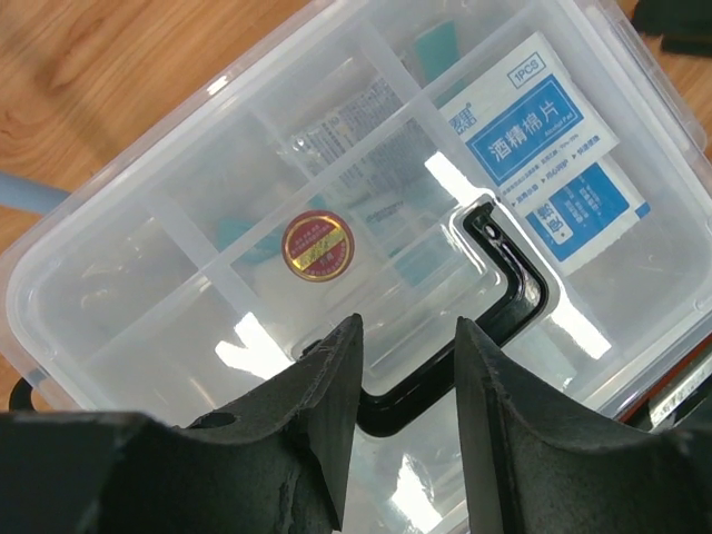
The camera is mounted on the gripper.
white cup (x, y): white cup not found
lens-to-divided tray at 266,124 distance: 16 cm
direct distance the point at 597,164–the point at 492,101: 4 cm
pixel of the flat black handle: 513,279
